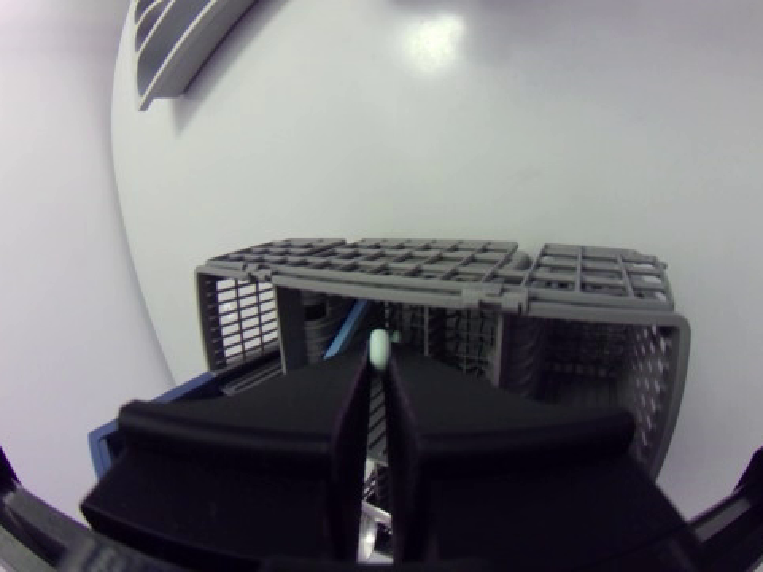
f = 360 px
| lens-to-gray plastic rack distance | 7.7 centimetres |
